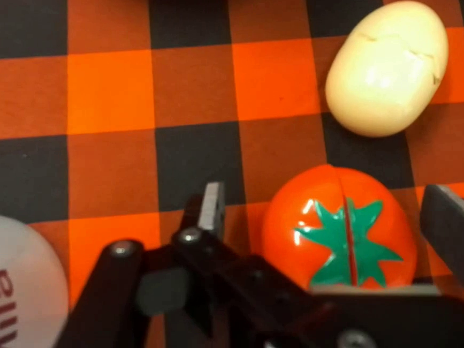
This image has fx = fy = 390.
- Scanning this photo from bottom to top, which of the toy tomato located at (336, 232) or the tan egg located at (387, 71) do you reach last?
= the tan egg
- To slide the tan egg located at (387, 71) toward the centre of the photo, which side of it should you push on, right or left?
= right
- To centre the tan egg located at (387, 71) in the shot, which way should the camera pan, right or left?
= right
